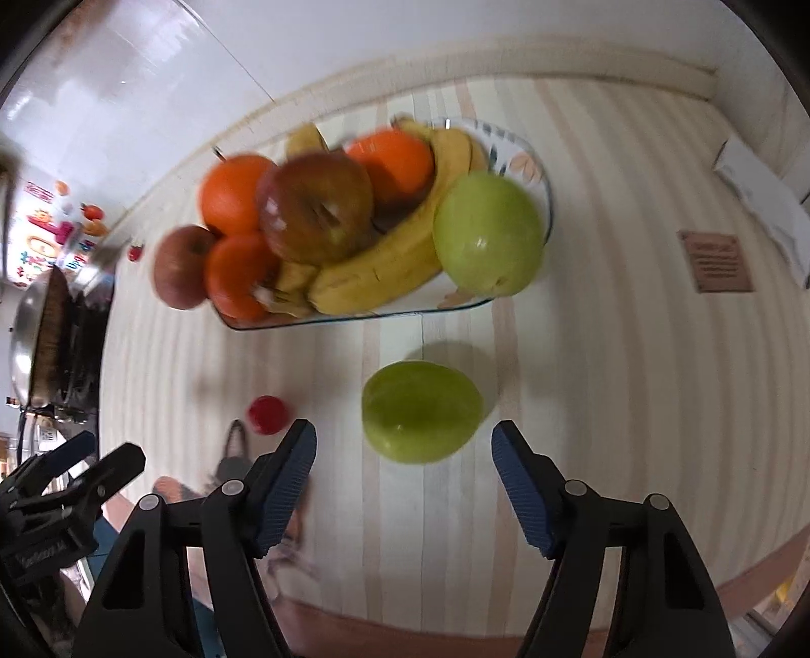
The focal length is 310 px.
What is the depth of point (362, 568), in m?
0.172
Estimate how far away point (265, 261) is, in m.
0.185
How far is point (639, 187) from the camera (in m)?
0.165
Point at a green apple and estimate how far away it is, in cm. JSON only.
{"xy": [423, 410], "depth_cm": 13.8}
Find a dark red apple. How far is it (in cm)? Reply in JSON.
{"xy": [316, 202], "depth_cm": 13.5}
